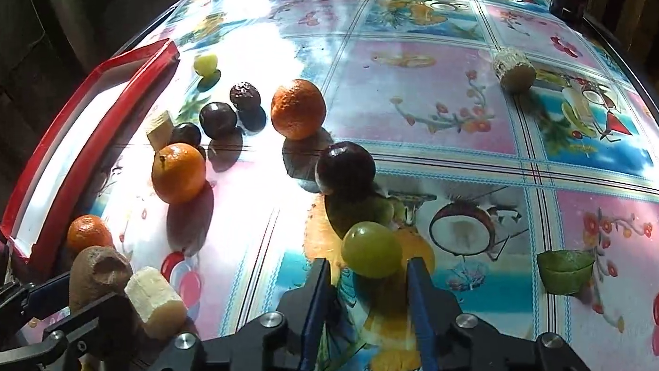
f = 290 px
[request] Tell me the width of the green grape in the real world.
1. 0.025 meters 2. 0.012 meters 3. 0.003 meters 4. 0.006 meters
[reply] 1. 0.025 meters
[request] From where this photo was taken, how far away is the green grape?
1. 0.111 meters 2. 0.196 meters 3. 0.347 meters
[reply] 1. 0.111 meters
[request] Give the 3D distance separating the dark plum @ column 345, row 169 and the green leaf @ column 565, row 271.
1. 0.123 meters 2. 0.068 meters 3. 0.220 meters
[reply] 1. 0.123 meters
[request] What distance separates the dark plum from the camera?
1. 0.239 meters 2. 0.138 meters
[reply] 2. 0.138 meters
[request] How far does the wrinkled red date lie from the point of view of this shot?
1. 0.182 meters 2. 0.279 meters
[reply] 1. 0.182 meters
